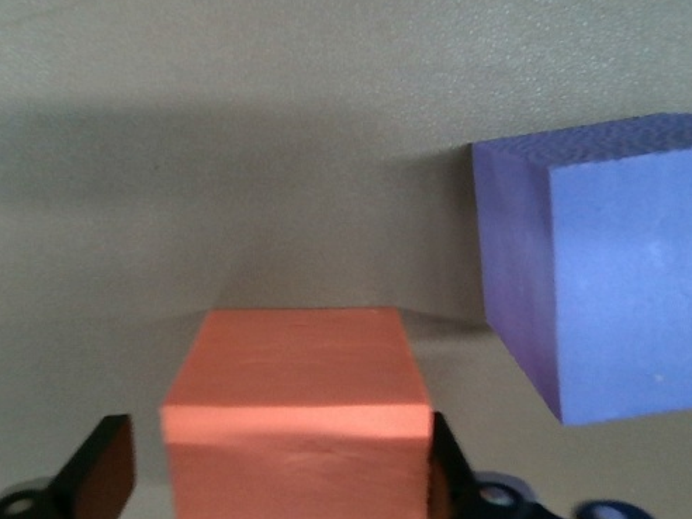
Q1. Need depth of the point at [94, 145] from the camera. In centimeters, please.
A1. ~16.1 cm

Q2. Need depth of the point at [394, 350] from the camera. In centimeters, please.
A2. ~15.5 cm

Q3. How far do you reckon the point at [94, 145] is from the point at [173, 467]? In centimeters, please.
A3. ~9.7 cm

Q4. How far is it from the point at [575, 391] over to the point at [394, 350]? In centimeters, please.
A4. ~4.7 cm

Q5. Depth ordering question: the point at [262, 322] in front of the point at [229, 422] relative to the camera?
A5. no

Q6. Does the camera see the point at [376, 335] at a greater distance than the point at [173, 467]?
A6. yes

